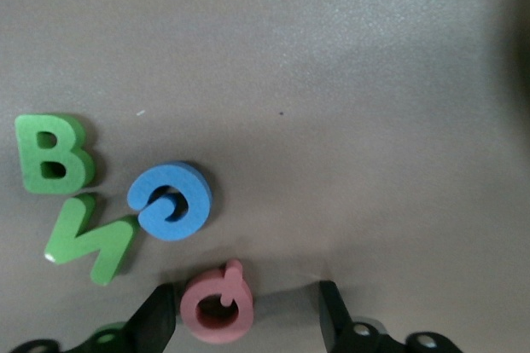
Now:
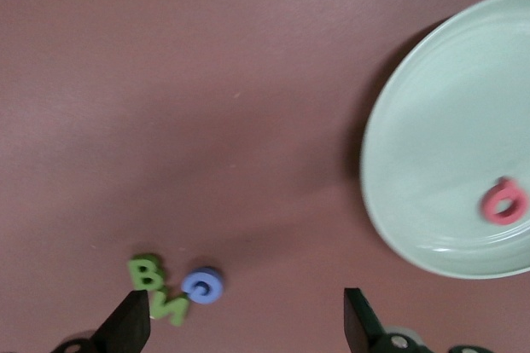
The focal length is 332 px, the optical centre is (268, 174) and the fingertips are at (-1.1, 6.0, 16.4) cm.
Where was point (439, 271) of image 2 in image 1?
out of view
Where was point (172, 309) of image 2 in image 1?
[98, 246]
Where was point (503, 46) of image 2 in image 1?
out of view
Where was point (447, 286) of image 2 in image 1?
out of view
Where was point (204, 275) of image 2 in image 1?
[178, 174]
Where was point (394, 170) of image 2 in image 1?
out of view
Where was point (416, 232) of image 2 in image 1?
out of view
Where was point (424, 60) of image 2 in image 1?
out of view
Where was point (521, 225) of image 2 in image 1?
out of view
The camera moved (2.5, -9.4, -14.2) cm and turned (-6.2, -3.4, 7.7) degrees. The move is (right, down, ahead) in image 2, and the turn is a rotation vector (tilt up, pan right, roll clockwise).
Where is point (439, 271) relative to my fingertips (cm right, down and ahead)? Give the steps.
Match in image 1: out of view, so can't triangulate
Estimated depth: about 24.8 cm
Right of the camera: about 12.9 cm
Down from the camera: about 7.4 cm
From the fingertips = (right, down, depth) - fingertips = (12.9, 7.4, 24.8) - (-1.1, 6.0, 16.4) = (14.0, 1.4, 8.4) cm
Would closing now pinch that exact spot? no
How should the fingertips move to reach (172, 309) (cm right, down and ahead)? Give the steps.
Match in image 1: (98, 246)
Lens distortion: small
With the camera's turn undone = (98, 246) rotated by (6.2, 3.4, -7.7) degrees = (133, 227)
Shift in y = 227 - 309 = -82 px
Pixels from centre = 227 - 174 = 53 px
Depth = (focal length * move down - pixels from centre * move ahead) / shift = (332 * (-9.4) - 53 * (-14.2)) / (-82) = (-3120.8 - (-752.6)) / (-82) = -2368.2 / (-82) = 28.9 cm
Right of the camera: about -8.4 cm
Down from the camera: about 11.9 cm
From the fingertips = (right, down, depth) - fingertips = (-8.4, 11.9, 28.9) - (-1.1, 6.0, 16.4) = (-7.3, 5.9, 12.5) cm
Would closing now pinch that exact spot? no
